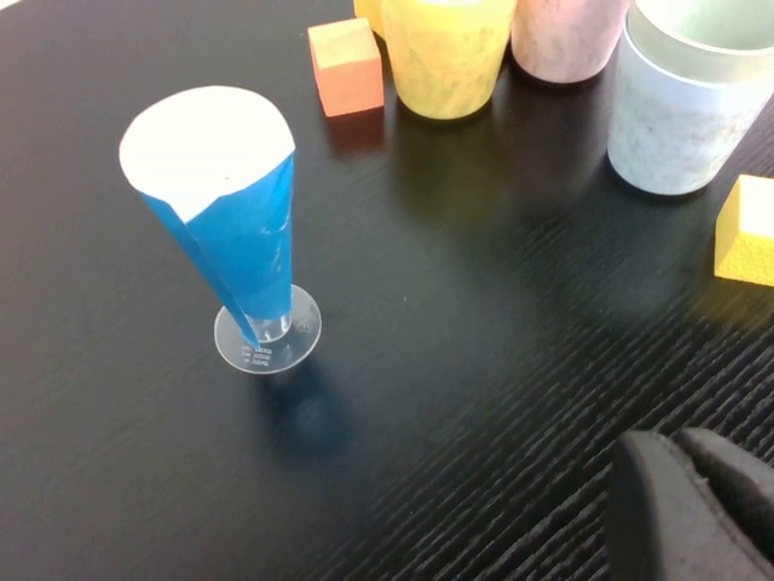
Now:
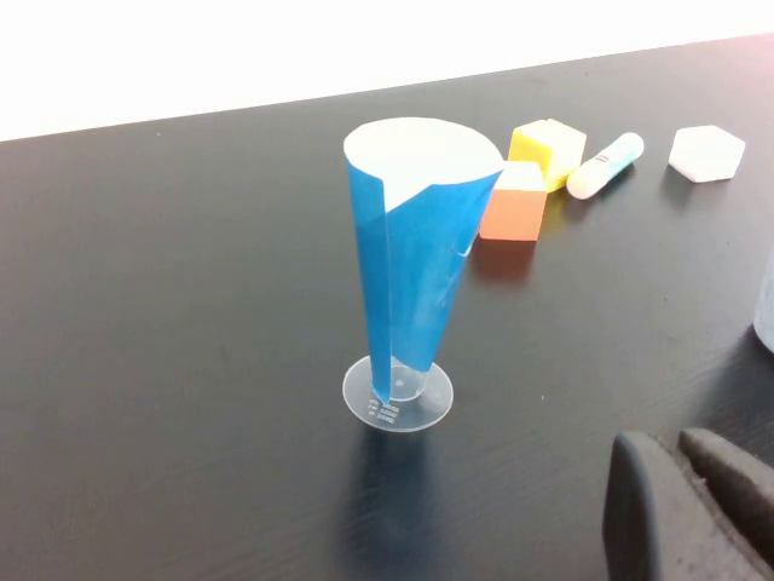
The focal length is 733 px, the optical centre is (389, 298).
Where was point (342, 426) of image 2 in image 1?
[222, 379]
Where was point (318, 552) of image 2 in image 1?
[222, 517]
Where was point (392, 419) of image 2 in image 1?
[267, 362]
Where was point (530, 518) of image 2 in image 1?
[404, 431]
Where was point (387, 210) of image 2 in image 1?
[185, 221]
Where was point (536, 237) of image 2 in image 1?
[382, 102]
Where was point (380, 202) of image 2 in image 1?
[175, 217]
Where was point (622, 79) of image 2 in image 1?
out of view
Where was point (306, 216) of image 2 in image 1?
hidden
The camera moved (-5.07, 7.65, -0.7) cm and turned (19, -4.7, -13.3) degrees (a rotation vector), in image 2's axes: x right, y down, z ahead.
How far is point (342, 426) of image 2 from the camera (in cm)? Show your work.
Match in image 1: (222, 379)
Lens distortion: small
Without the rotation = (222, 379) rotated by (-19, 4.7, 13.3) degrees = (228, 600)
Parallax in y = 600 − 426 = 174 px
Pixels from centre = 600 − 298 = 302 px
Depth = (focal length × move down − pixels from centre × move ahead) / parallax = (733 × 7.65 − 302 × (-0.7)) / 174 = (5607.45 − (-211.4)) / 174 = 5818.85 / 174 = 33.4 cm
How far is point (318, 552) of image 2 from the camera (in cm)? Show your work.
Match in image 1: (222, 517)
Lens distortion: small
Without the rotation = (222, 517) rotated by (-19, 4.7, 13.3) degrees = (179, 765)
Parallax in y = 765 − 552 = 213 px
Pixels from centre = 765 − 298 = 467 px
Depth = (focal length × move down − pixels from centre × move ahead) / parallax = (733 × 7.65 − 467 × (-0.7)) / 213 = (5607.45 − (-326.9)) / 213 = 5934.35 / 213 = 27.9 cm
